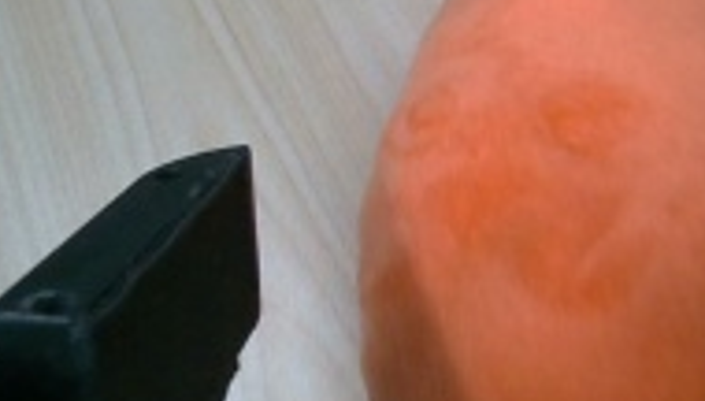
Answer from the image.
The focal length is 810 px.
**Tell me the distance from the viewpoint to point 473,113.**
12.1 centimeters

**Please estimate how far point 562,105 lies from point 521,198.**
1.6 centimeters

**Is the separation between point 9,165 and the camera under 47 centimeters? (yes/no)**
yes

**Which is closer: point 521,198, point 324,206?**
point 521,198

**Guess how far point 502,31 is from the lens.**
12.6 centimeters

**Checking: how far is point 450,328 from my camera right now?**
11.1 centimeters

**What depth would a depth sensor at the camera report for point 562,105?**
11.5 centimeters

